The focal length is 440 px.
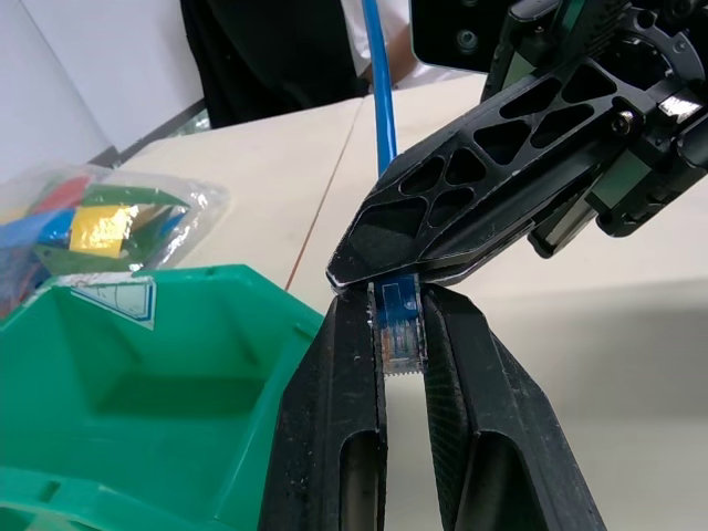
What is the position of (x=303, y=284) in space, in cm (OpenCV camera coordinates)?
(-3.5, 1.2, 30.6)

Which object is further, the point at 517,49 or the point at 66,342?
the point at 66,342

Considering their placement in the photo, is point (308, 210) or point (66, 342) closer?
point (66, 342)

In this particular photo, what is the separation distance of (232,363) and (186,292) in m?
0.05

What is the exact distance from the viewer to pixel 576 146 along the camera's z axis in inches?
3.60

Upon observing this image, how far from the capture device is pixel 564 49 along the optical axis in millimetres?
102

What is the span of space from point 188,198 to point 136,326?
0.676 ft

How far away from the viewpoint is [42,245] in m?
0.33

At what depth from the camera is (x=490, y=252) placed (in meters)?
0.09

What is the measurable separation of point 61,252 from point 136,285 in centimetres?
15.9

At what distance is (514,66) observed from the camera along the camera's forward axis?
0.372 feet

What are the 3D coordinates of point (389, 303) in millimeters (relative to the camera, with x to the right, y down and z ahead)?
(7, 7, 86)

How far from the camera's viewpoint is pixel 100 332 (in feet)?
0.83

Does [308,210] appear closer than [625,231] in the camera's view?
No

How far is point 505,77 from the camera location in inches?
4.71

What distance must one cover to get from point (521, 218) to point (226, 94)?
102.2cm

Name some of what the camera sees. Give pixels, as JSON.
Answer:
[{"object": "blue cable", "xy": [384, 123]}, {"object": "white coupler", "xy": [406, 379]}]

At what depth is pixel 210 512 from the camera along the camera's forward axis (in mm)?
144
